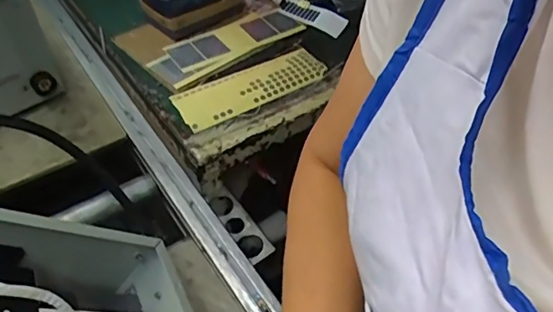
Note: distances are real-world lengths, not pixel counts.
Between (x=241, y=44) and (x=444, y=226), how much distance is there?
2.900 feet

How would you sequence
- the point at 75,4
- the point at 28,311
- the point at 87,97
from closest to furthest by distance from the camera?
the point at 28,311, the point at 87,97, the point at 75,4

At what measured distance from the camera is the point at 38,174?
0.855 m

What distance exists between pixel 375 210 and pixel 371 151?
0.031 metres

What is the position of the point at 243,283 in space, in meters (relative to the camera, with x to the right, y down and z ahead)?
(-0.044, 0.168, 0.690)

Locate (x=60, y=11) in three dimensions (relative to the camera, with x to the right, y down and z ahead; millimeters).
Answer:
(-534, -358, 1299)

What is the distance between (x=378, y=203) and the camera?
264 mm

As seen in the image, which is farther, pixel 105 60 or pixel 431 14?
pixel 105 60

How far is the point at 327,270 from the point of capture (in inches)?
15.26

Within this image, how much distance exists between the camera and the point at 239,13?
3.729ft

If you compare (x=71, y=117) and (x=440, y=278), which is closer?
(x=440, y=278)

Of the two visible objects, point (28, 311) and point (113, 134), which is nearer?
point (28, 311)

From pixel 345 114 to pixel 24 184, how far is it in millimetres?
637

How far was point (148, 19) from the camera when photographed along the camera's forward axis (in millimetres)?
1127

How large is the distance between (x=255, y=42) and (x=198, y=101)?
0.209 m

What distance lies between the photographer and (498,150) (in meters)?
0.222

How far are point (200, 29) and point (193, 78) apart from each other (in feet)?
0.545

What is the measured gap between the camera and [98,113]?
0.942m

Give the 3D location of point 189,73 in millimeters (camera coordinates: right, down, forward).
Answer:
(-161, -154, 977)

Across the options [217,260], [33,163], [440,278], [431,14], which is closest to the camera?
[440,278]

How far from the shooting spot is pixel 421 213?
0.755 feet

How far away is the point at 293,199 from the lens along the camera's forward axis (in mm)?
429

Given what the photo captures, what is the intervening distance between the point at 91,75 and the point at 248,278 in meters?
0.583
